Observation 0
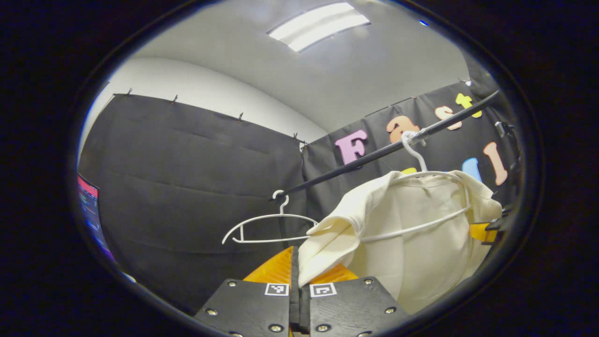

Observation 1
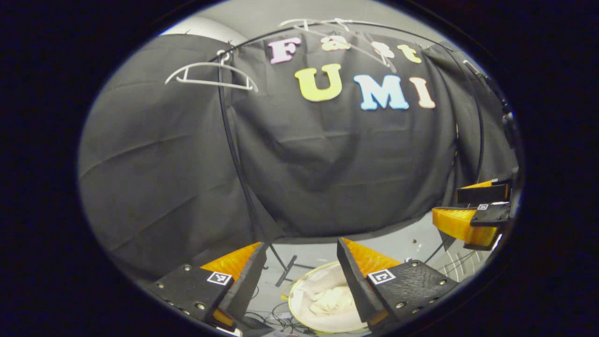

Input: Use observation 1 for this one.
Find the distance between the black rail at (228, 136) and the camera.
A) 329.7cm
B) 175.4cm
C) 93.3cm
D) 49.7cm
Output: D
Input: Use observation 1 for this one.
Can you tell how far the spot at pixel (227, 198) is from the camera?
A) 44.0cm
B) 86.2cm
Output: B
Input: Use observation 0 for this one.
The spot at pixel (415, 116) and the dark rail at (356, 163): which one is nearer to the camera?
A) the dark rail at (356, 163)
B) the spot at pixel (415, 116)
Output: A
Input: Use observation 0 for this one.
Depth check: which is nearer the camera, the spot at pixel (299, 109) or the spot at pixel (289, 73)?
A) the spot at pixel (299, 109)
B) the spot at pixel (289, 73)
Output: B
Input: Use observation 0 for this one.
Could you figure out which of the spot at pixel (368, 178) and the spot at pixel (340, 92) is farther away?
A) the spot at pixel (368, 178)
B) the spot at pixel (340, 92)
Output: B
